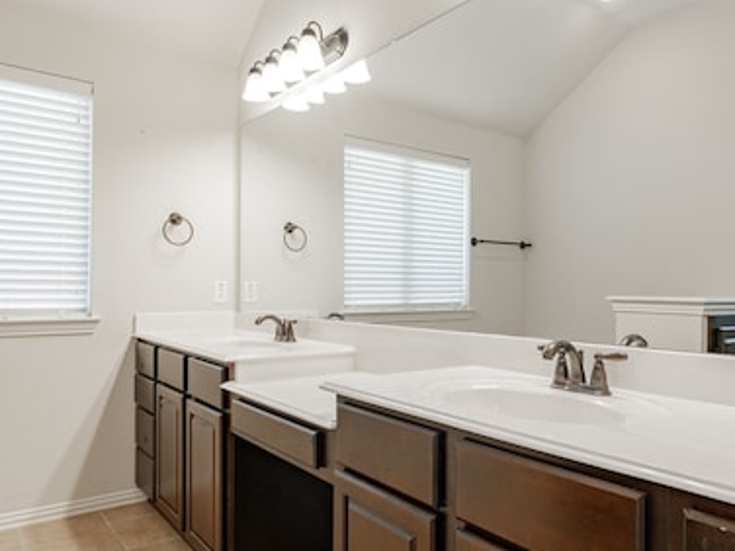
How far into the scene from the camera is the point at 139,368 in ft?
9.59

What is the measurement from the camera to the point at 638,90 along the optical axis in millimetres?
1394

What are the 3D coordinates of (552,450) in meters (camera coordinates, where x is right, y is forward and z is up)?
(0.29, 0.89, -0.27)

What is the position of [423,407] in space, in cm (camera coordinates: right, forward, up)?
(11, 114, -26)

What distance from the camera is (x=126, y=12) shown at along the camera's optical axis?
2.87 meters

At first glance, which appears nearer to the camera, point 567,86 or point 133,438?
point 567,86

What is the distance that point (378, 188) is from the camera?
222 centimetres

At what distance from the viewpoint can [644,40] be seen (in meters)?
1.38

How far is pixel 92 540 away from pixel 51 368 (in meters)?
0.80

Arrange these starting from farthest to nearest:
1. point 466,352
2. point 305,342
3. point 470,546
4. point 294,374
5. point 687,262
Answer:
point 305,342, point 294,374, point 466,352, point 687,262, point 470,546

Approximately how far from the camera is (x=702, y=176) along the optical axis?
1.27 meters

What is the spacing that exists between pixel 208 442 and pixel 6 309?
128 centimetres

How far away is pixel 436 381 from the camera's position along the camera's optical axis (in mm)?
1471

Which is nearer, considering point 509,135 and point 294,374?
point 509,135

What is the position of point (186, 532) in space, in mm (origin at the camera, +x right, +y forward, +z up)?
(-726, 2356, -1040)

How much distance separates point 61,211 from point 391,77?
67.6 inches

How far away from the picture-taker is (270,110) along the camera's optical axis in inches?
116

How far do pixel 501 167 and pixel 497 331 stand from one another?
50cm

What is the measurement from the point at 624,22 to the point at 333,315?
5.09ft

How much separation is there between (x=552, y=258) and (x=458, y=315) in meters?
0.41

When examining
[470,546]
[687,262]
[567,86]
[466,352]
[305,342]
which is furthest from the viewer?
[305,342]

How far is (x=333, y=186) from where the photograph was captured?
2438 millimetres

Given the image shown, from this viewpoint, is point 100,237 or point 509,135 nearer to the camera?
point 509,135
